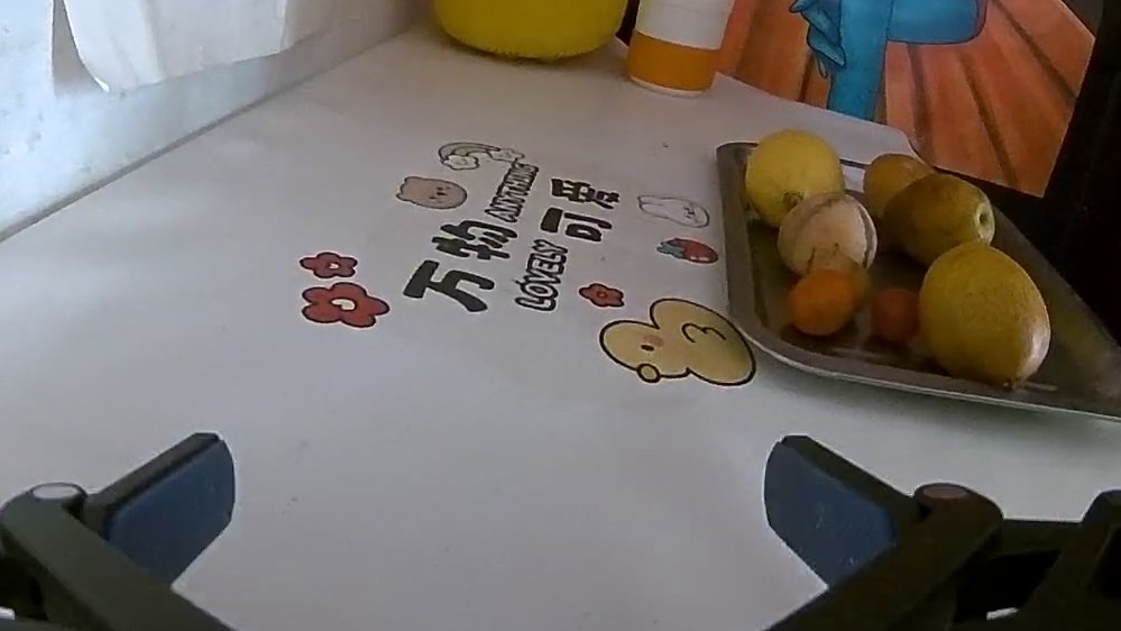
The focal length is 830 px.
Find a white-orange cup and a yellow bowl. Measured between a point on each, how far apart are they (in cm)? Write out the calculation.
White-orange cup: at (682, 16), depth ≈ 65.8 cm
Yellow bowl: at (507, 6), depth ≈ 64.7 cm
Difference in the image plane ≈ 14.5 cm
Depth difference = 65.8 − 64.7 = 1.1 cm
Total distance = √(difference in the image plane² + depth difference²) = √(14.5² + 1.1²) = 14.5 cm
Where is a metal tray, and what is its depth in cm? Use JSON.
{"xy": [1087, 375], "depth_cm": 31.6}
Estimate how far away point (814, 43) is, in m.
0.98
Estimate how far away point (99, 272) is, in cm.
27.1
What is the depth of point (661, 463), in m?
0.24
